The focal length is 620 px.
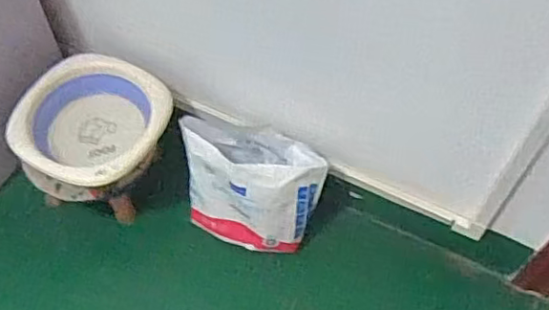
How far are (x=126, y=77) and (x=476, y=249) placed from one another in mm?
762

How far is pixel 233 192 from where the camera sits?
1136 millimetres

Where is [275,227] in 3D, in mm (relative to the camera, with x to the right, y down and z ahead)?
(2, 134, 1154)

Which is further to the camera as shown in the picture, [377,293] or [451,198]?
[377,293]

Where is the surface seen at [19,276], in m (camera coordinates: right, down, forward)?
(-0.498, 0.236, 1.189)

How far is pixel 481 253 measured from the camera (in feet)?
3.997

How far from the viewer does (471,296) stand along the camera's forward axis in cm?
119.2

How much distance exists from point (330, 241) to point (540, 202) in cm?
40.6

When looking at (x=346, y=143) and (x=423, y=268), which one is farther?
(x=423, y=268)

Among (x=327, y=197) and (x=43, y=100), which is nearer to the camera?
(x=43, y=100)

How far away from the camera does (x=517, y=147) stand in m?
0.922

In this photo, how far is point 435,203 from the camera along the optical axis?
1121 millimetres

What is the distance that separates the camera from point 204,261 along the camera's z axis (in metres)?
1.223

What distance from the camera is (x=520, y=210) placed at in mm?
1025

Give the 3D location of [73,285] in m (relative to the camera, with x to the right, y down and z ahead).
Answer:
(-0.389, 0.252, 1.179)

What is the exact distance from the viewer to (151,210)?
1.262 meters

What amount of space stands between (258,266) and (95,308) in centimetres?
32.2

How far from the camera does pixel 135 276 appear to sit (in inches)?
47.10

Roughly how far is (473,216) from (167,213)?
590mm

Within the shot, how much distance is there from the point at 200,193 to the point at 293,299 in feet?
0.891

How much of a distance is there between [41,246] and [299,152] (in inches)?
21.62
